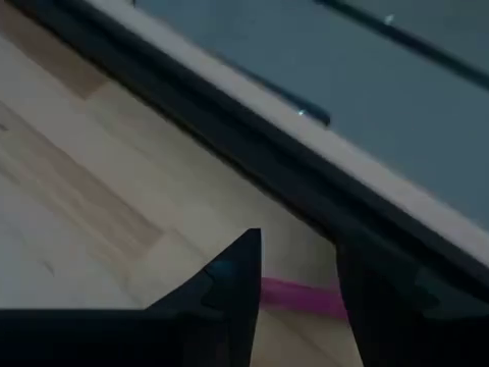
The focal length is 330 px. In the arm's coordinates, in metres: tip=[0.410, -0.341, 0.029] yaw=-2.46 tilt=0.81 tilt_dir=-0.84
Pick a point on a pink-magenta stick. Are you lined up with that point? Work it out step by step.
Pink-magenta stick: pixel (297, 298)
Spot straight below the gripper: (298, 259)
Offset right in the image ≈ -0.001 m
Offset up in the image ≈ -0.015 m
Image right, in the arm's axes = (cos(yaw), sin(yaw)) = (cos(-2.46), sin(-2.46)) = (-0.777, -0.630)
Image up, in the arm's axes = (-sin(yaw), cos(yaw)) = (0.630, -0.777)
Move = offset right × image right + offset up × image up = -0.001 × (-0.777, -0.630) + (-0.015) × (0.630, -0.777) = (-0.009, 0.012) m
Goal = tip + move = (0.410, -0.341) + (-0.009, 0.012) = (0.401, -0.329) m
Length of the move = √((-0.009)² + 0.012²) = 0.015 m
Lined up (within 0.02 m)? 0.015 < 0.02, so yes
